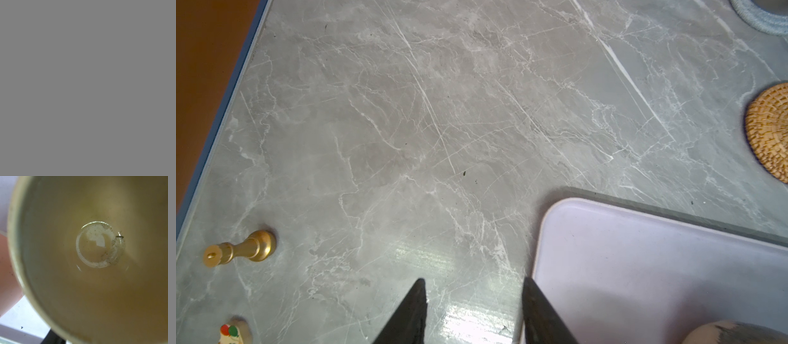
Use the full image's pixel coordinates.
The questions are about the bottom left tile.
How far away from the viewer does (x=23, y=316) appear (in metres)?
0.138

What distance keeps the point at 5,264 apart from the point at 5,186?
104mm

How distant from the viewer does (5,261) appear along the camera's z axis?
0.074 meters

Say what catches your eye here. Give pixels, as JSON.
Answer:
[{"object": "rounded beige-yellow cup", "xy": [110, 263]}]

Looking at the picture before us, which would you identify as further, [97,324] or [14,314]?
[14,314]

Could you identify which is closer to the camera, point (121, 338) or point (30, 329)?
point (121, 338)

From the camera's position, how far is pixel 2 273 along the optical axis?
2.75 inches

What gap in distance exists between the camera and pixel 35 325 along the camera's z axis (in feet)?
0.460

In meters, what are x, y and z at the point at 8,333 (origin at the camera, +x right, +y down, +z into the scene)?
(-0.111, 0.101, 0.138)

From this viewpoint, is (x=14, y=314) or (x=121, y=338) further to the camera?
(x=14, y=314)

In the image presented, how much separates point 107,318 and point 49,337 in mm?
39

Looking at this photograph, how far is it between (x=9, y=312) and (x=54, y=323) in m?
0.145

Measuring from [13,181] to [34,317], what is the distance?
17.2 cm

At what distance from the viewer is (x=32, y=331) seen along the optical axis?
14.2 centimetres

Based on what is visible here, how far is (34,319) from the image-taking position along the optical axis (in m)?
0.139

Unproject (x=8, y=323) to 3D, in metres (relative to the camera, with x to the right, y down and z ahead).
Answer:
(-0.114, 0.089, 0.141)

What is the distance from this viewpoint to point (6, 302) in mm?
76

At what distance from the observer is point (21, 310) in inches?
5.40
